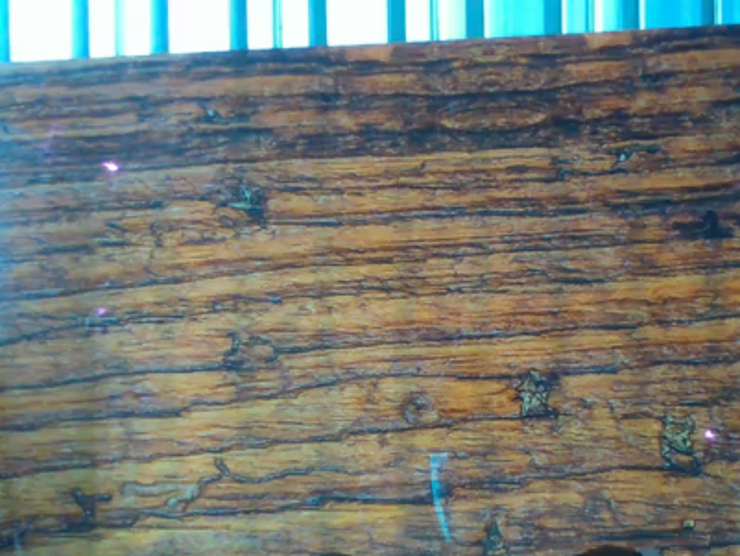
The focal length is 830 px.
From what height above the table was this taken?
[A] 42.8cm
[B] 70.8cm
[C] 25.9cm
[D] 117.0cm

[A]

